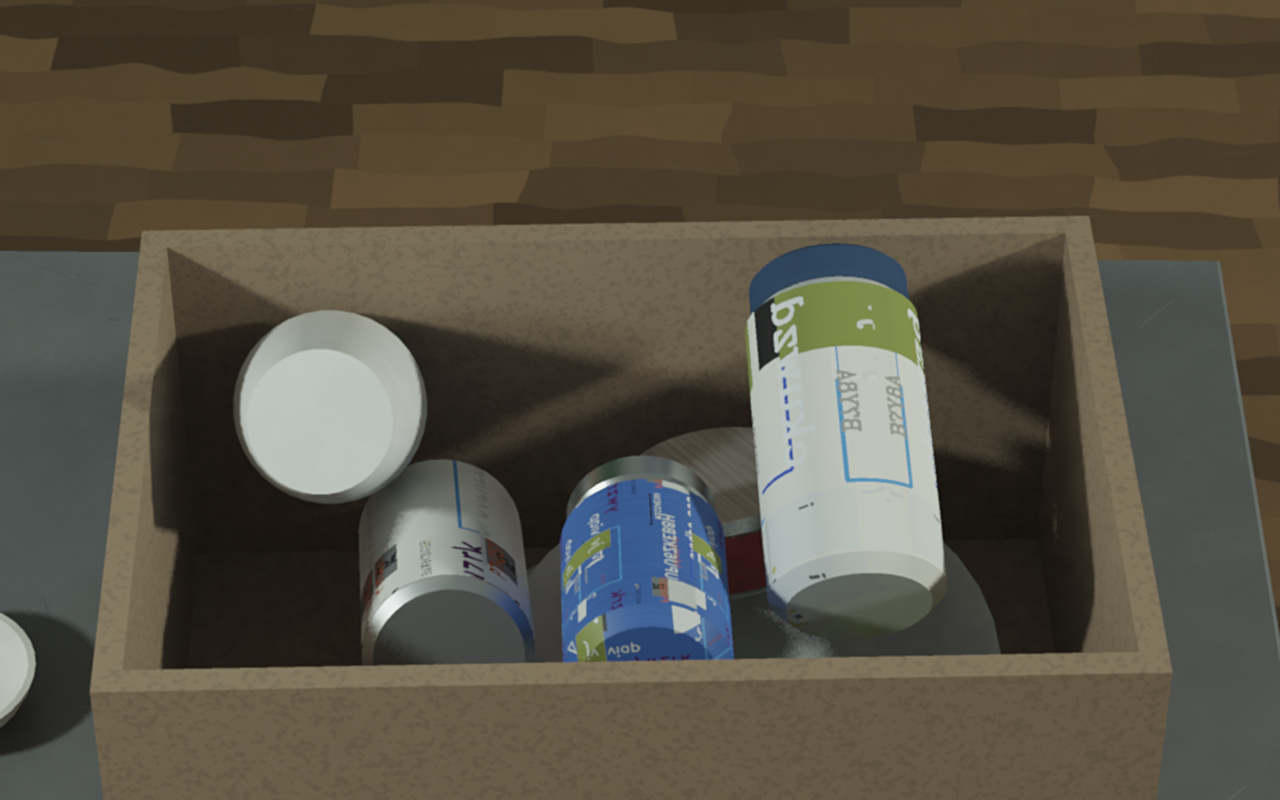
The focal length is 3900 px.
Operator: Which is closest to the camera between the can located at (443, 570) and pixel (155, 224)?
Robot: the can located at (443, 570)
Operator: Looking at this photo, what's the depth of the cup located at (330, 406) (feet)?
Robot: roughly 4.8 feet
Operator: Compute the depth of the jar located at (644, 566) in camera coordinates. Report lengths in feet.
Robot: roughly 4.7 feet
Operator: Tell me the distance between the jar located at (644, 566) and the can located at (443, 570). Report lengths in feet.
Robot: roughly 0.3 feet
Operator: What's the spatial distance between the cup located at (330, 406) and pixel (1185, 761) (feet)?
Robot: roughly 1.3 feet
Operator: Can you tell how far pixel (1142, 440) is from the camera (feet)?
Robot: roughly 5.7 feet
